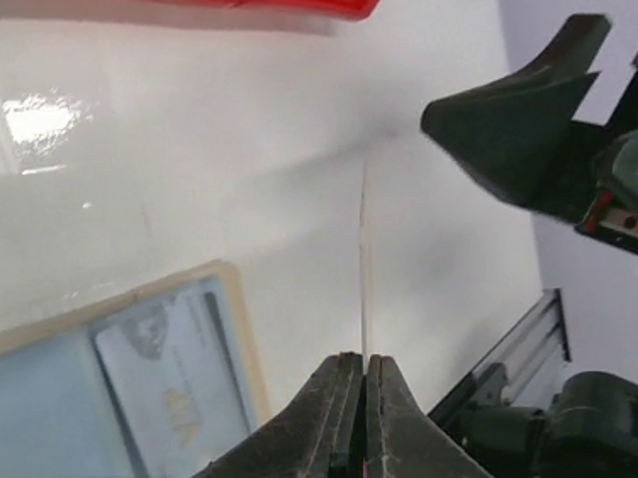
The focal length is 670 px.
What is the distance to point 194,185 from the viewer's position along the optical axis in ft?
1.055

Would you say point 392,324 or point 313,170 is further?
point 392,324

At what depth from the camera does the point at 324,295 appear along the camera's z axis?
0.393 m

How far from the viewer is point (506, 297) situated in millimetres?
632

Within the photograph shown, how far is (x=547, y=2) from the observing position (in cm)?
69.4

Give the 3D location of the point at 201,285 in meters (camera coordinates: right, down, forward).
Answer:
(-0.053, 0.022, 0.311)

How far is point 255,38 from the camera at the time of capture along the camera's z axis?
1.214 feet

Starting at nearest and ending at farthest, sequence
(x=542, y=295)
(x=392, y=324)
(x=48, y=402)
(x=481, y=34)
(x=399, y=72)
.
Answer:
(x=48, y=402) → (x=392, y=324) → (x=399, y=72) → (x=481, y=34) → (x=542, y=295)

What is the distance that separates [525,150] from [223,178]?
146 mm

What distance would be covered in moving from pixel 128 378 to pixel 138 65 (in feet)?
0.443

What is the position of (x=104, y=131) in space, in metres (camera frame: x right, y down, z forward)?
(-0.087, -0.043, 0.285)

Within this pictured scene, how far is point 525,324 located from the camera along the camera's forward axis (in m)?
0.665

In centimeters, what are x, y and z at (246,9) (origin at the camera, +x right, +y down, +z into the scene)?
(-3.7, -12.2, 36.8)

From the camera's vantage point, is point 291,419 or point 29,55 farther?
point 29,55

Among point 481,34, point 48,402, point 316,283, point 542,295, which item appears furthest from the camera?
point 542,295

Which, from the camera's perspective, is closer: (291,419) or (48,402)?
(291,419)

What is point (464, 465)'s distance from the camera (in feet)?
0.263

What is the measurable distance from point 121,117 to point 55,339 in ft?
0.321

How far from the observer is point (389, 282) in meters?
0.456

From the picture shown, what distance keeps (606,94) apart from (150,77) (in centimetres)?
52.8

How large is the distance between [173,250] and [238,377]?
6.8 centimetres

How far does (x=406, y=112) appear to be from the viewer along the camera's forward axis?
50.1 cm

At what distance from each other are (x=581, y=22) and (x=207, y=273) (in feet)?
0.711
